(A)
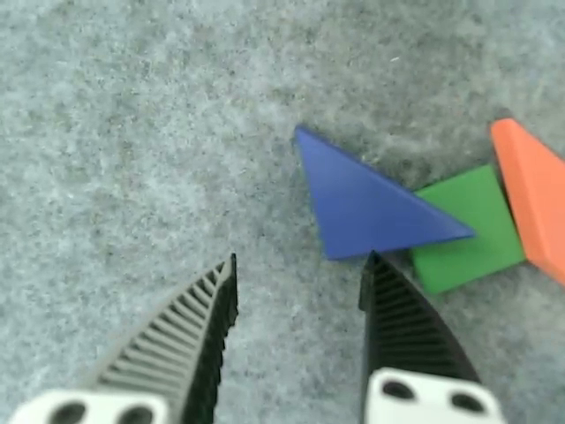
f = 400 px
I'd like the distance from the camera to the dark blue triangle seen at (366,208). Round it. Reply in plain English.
It's 0.13 meters away.
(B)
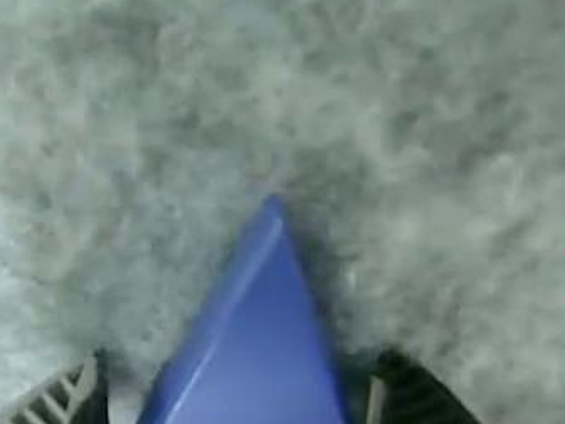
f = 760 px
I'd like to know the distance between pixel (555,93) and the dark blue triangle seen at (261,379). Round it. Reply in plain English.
That's roughly 0.05 meters.
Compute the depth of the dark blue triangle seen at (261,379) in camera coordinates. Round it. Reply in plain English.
It's 0.11 meters away.
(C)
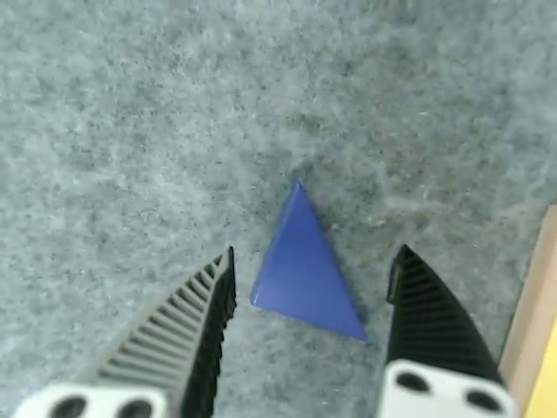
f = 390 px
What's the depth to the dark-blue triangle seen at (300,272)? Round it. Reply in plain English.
I'd estimate 0.15 meters.
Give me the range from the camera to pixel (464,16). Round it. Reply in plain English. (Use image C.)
Looks like 0.14 meters.
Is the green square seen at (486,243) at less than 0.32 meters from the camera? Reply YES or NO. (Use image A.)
YES.
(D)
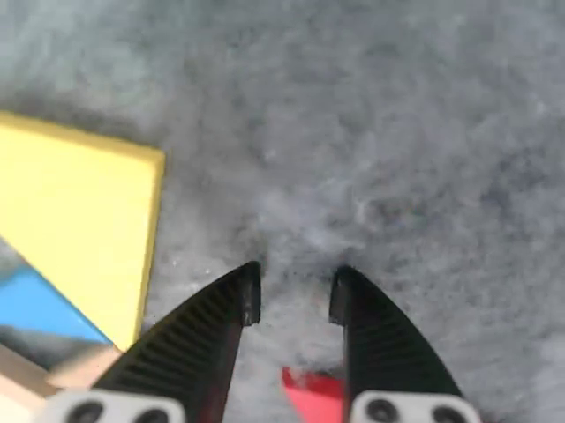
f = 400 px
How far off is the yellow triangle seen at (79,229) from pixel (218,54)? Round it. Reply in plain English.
They're about 0.06 meters apart.
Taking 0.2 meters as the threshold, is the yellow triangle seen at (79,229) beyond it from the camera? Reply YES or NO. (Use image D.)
NO.
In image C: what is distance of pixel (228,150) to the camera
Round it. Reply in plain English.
Roughly 0.14 meters from the viewpoint.
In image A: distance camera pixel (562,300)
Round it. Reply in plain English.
Roughly 0.15 meters.
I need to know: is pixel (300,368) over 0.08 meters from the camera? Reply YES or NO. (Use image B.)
YES.
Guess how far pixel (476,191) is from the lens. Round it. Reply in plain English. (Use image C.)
Pixel (476,191) sits about 0.15 meters away.
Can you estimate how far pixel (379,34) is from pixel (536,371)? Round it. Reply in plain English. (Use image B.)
That's roughly 0.06 meters.
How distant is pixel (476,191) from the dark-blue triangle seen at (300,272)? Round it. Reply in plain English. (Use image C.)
Around 0.07 meters, point to point.
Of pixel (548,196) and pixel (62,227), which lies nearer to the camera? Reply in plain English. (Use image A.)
Pixel (548,196) is nearer.
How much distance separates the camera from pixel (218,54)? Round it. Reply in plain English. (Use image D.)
Roughly 0.09 meters from the viewpoint.
